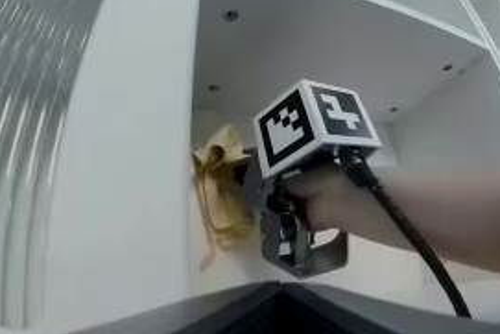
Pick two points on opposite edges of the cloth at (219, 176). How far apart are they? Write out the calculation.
Actual span: about 14.7 cm
Edge pixels: (214, 134), (229, 247)
Span in the image = sqrt((229 - 214)^2 + (247 - 134)^2) = 114 px
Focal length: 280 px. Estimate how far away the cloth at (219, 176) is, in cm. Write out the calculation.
Distance from the camera = focal length * actual span / span in the image = 280 * 14.7 / 114 = 36.1 cm
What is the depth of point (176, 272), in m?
0.10
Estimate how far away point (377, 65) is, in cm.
35.1
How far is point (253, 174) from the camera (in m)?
0.25
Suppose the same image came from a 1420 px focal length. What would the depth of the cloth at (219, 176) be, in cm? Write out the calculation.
Distance from the camera = focal length * actual span / span in the image = 1420 * 14.7 / 114 = 183.1 cm
